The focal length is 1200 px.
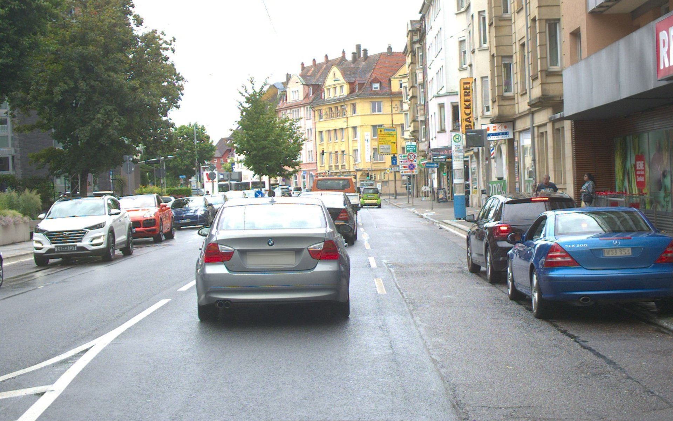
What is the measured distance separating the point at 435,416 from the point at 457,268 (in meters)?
14.9

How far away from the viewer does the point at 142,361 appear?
10.8 metres

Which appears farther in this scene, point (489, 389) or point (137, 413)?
point (489, 389)

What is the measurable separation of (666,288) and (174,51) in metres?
56.2

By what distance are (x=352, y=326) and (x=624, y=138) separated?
25.0 metres

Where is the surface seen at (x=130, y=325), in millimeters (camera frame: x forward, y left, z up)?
(13866, 2357, -1361)

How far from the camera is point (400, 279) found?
1953 cm

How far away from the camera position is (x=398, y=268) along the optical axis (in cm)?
2252

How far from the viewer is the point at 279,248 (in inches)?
499

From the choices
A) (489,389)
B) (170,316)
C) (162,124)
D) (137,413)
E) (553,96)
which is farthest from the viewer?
(162,124)

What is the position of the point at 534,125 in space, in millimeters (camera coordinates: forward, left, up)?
(47584, -7923, 3185)

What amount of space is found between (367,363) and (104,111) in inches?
1913

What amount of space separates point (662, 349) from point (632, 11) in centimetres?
2301

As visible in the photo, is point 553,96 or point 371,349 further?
point 553,96

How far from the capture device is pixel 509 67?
163 feet

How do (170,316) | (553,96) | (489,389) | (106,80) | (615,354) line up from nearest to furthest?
1. (489,389)
2. (615,354)
3. (170,316)
4. (553,96)
5. (106,80)

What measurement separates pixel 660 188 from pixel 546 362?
2264 centimetres

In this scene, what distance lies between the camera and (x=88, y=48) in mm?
55927

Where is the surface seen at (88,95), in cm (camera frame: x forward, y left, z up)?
(5662, 1157, 518)

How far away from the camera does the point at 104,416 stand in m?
8.28

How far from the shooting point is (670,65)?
2242 cm

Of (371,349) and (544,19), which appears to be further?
(544,19)

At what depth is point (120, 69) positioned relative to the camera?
190 feet
